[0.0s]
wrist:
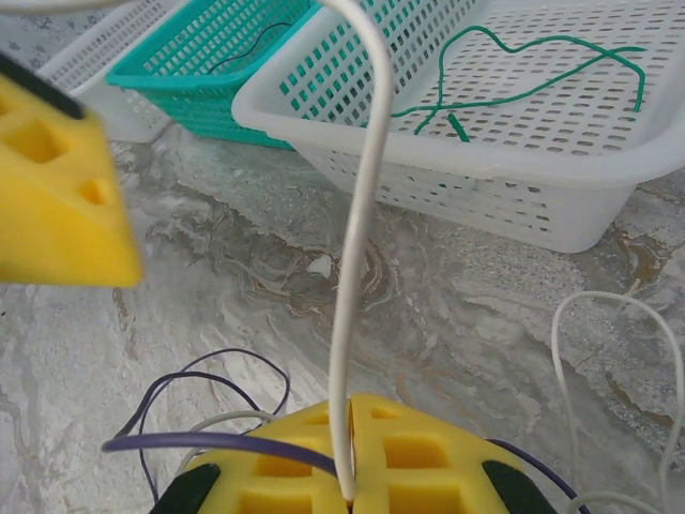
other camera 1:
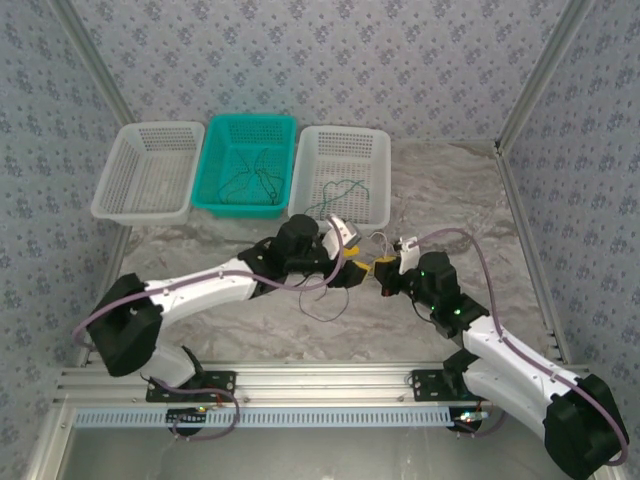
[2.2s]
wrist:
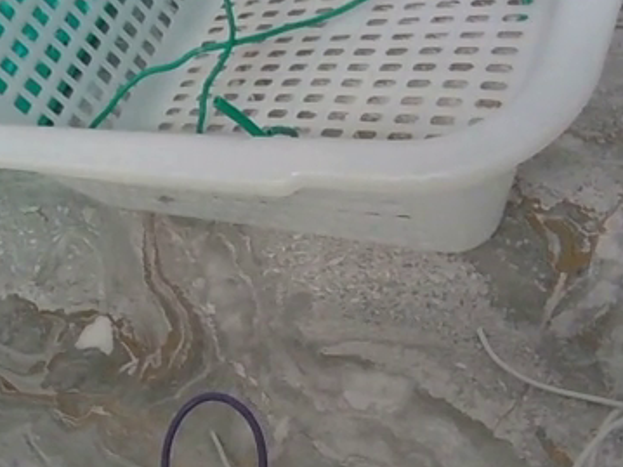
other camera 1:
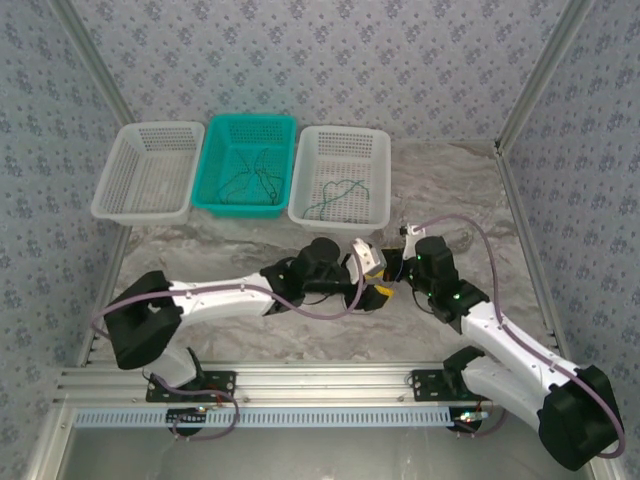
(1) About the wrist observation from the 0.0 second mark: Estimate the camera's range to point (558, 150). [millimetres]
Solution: 282 mm
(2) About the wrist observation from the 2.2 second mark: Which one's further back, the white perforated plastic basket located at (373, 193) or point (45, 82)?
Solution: point (45, 82)
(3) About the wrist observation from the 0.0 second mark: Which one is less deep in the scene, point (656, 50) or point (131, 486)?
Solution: point (131, 486)
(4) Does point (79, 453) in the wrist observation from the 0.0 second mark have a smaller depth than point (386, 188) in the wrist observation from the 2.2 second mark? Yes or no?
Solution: no
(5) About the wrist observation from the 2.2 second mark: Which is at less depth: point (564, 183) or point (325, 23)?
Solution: point (564, 183)
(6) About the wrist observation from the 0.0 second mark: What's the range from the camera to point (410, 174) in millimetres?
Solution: 231 mm
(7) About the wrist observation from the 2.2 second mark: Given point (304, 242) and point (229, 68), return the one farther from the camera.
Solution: point (229, 68)
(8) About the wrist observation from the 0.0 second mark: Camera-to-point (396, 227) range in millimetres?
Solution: 304 mm
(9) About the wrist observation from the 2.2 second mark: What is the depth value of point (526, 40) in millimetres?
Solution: 296 mm
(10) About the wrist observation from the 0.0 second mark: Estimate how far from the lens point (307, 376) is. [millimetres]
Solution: 258 mm
